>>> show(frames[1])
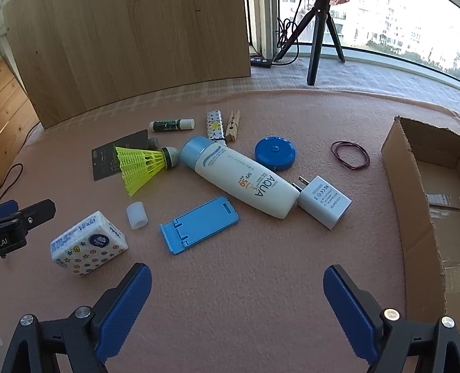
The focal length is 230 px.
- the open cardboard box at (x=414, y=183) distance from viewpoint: 170 mm.
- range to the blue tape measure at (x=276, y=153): 263 mm.
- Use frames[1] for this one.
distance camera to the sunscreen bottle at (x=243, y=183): 229 mm.
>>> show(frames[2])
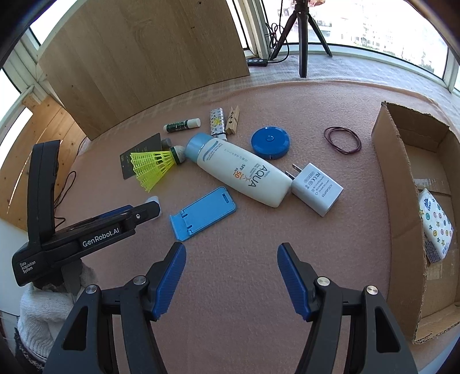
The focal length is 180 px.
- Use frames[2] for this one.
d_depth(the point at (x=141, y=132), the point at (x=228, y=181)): 140 mm.
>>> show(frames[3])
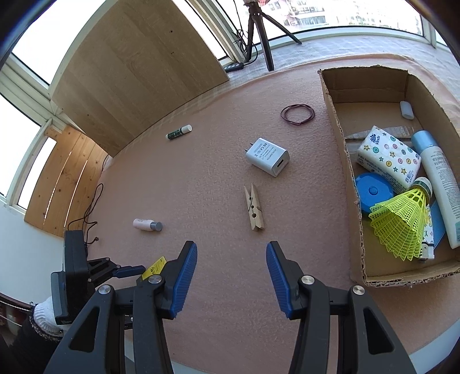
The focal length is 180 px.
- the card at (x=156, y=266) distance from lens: 260 mm.
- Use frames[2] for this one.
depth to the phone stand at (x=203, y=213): 205 mm.
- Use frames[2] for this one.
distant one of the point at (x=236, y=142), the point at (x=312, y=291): The point at (x=236, y=142).
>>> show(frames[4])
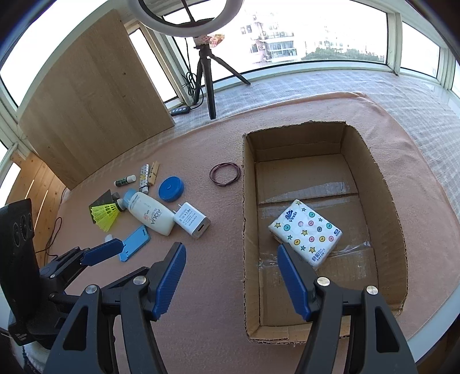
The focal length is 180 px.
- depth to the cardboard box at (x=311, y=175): 247 mm.
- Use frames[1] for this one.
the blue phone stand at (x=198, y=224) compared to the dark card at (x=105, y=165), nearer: The blue phone stand.
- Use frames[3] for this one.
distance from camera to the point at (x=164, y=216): 298 mm.
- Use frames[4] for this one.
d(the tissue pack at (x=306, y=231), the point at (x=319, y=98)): 348 mm.
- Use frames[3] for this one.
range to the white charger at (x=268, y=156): 212 mm.
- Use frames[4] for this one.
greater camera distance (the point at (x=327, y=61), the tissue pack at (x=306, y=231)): The point at (x=327, y=61).
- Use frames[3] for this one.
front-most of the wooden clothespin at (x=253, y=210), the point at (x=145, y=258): The wooden clothespin at (x=253, y=210).
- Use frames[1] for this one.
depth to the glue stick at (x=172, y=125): 321 mm.
